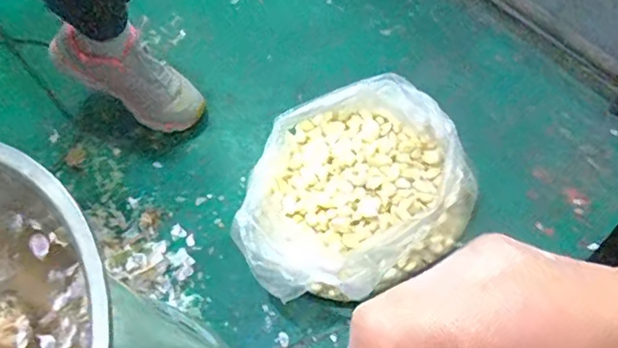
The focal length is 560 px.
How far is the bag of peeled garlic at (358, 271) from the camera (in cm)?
70.1
